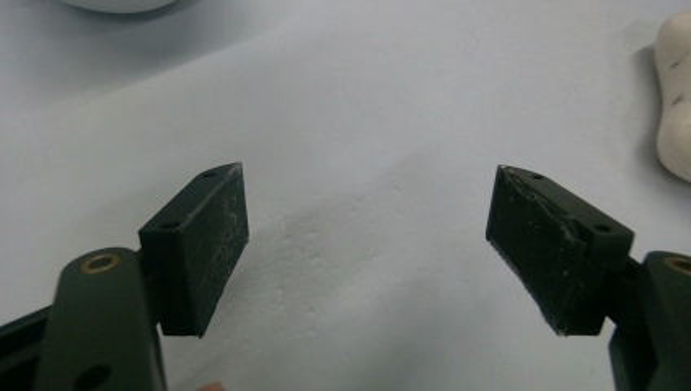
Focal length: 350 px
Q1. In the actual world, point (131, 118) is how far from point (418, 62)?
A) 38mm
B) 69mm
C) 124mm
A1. C) 124mm

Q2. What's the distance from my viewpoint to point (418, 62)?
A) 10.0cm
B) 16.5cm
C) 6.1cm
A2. B) 16.5cm

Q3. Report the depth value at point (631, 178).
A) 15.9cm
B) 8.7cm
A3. A) 15.9cm

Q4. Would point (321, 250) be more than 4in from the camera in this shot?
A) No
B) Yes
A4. B) Yes

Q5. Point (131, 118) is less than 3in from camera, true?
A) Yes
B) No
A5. B) No

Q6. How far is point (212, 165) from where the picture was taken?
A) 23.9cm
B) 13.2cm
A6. B) 13.2cm

